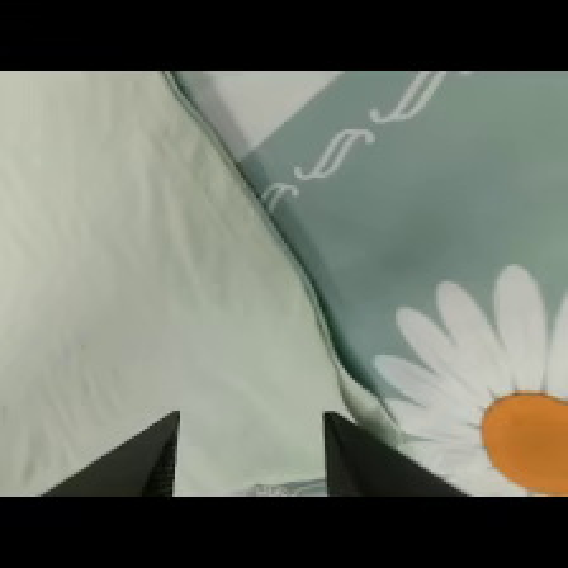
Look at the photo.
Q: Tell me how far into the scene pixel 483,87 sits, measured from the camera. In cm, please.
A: around 17.0 centimeters
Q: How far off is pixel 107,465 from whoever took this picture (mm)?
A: around 147 millimeters
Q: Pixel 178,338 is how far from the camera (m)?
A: around 0.302 meters
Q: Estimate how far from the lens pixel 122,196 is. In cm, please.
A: around 28.6 centimeters
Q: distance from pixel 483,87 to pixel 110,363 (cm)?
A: around 25.5 centimeters
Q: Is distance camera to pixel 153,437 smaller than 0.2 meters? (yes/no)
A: yes
